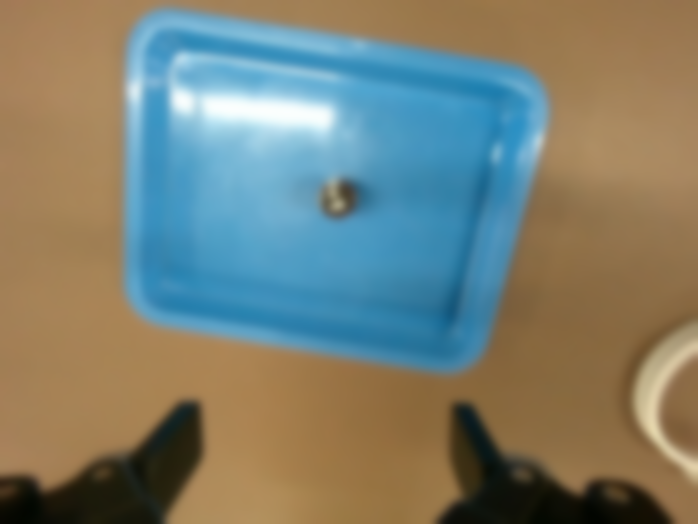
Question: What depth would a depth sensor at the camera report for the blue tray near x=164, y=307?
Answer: Around 0.39 metres.

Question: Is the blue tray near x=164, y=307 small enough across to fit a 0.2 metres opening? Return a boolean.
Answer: false

